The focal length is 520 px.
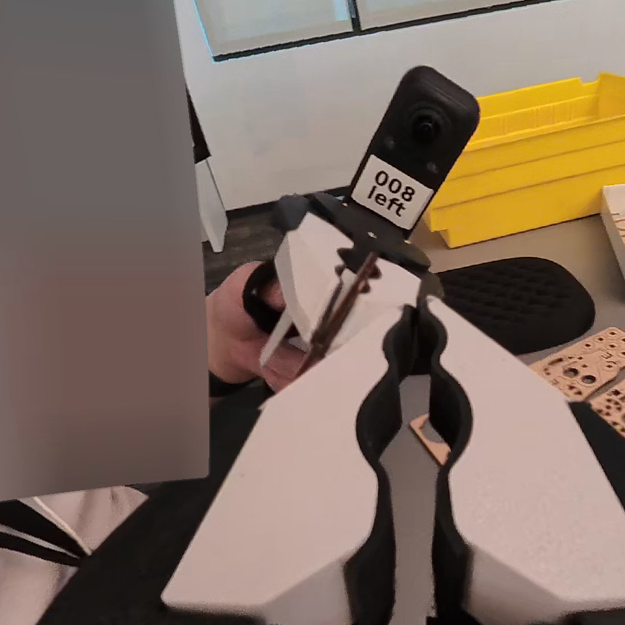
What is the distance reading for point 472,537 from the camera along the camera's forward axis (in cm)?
6.7

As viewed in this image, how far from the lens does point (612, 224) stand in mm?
460

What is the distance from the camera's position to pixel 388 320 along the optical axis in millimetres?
122

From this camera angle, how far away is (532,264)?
44.6 centimetres

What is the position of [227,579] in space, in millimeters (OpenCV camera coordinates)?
(-10, 34, 68)

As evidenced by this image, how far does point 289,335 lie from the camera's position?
0.796 feet

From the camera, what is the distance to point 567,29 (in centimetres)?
260.1

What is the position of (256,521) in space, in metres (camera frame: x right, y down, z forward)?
(-0.007, 0.030, 0.075)

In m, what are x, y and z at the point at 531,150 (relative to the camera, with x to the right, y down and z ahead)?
(0.216, -0.157, 0.490)

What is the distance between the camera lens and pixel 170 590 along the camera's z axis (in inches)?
2.68

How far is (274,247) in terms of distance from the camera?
8.740ft

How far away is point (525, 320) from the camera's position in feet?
1.24
